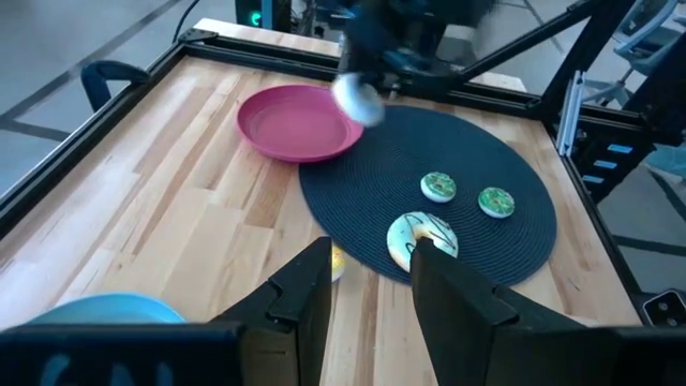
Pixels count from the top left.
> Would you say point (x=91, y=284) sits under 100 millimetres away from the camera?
nope
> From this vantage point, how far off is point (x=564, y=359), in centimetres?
4.4 centimetres
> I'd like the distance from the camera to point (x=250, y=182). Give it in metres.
0.471 metres
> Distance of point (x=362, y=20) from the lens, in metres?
0.336 metres
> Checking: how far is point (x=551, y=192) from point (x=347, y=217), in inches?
13.4 inches
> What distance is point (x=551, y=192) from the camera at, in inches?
21.6 inches
